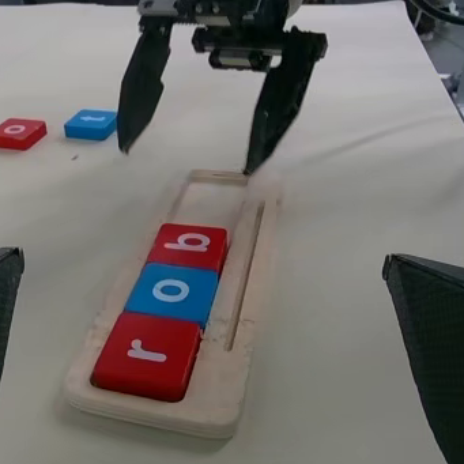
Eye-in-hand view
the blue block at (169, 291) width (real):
1.3in
